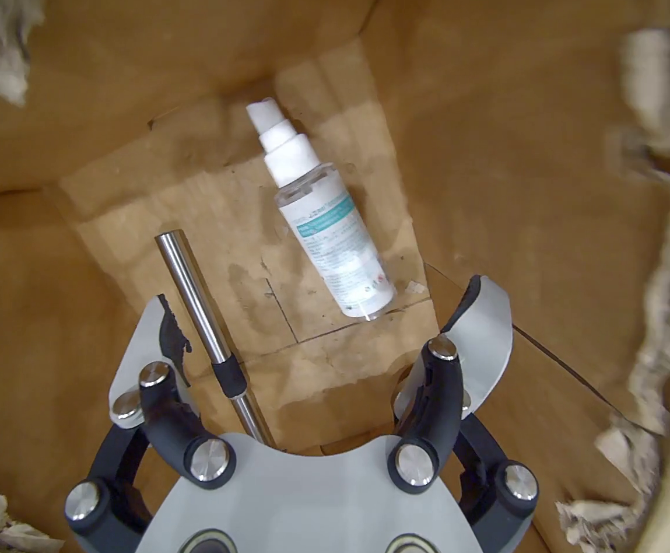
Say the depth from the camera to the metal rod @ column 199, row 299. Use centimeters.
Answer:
Approx. 20.1 centimeters
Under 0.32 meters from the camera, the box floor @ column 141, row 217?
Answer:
Yes
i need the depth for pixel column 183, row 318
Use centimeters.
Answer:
Approx. 21.1 centimeters
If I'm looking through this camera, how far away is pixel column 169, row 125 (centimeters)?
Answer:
Approx. 16.0 centimeters
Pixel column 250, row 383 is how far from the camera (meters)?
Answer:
Approx. 0.236 meters
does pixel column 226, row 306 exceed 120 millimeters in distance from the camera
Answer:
Yes
